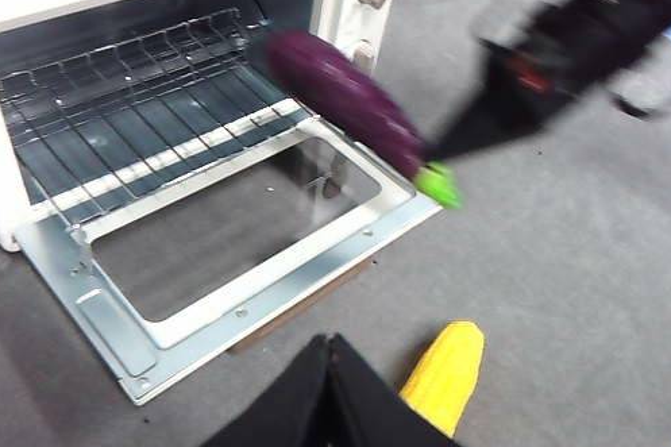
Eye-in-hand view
Input: To line the hand up with the eggplant, how far left or right, and how far up or down?
Output: 0.9 cm to the right; 1.4 cm up
Input: Distance from the jaw tips to the eggplant along the approach axis?
Output: 26.5 cm
